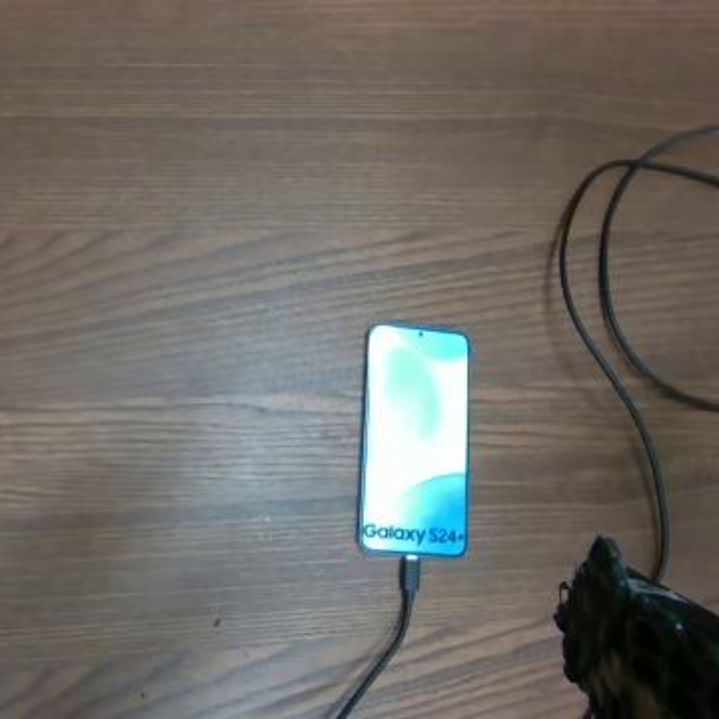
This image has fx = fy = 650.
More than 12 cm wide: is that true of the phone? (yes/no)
no
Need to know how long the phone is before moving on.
around 15.7 cm
